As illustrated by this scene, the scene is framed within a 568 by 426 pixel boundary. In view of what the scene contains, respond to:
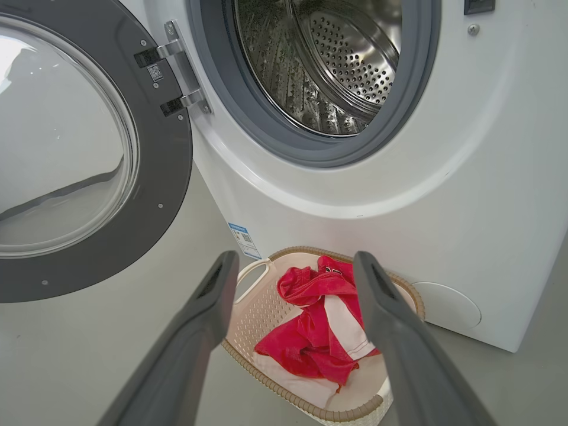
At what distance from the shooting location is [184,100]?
0.471 meters

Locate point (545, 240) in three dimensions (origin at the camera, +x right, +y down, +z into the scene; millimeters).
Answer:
(262, 28, 280)

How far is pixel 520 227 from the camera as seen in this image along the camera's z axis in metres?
0.288

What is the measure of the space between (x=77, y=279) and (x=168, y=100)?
1.043 ft

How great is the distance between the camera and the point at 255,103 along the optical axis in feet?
1.582

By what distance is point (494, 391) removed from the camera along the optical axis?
1.289 feet

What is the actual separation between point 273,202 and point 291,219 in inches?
1.74

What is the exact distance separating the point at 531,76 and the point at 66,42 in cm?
50.1

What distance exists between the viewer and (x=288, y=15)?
1.979 ft

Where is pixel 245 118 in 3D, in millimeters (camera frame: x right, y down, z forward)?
(-61, -150, 461)

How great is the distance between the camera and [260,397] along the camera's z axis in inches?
19.20

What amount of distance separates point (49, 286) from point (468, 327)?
634 millimetres

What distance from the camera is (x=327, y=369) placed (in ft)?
1.361

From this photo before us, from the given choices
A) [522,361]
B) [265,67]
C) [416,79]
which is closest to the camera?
[416,79]

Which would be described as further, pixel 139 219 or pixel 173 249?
pixel 173 249

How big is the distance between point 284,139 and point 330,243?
19.2 cm

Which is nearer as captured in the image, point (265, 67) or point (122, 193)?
point (122, 193)

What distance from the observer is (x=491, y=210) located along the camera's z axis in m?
0.295

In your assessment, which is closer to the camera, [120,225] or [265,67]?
[120,225]

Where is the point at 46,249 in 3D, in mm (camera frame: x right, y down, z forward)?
(-349, 54, 420)

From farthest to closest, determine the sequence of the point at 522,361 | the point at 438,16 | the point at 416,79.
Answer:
1. the point at 522,361
2. the point at 416,79
3. the point at 438,16

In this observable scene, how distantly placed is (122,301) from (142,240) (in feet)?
1.331

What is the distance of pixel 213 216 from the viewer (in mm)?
992
